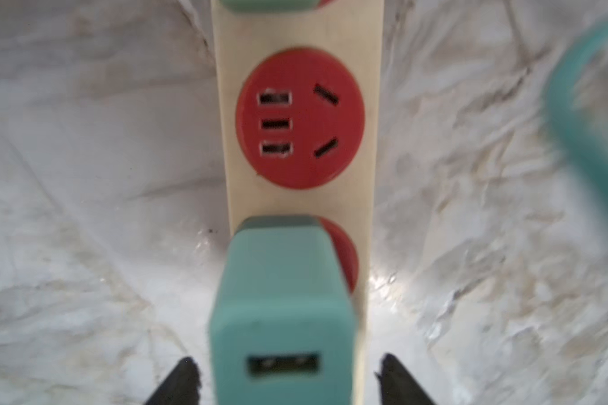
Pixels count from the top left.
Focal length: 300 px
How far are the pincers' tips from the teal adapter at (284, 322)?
5.6 cm
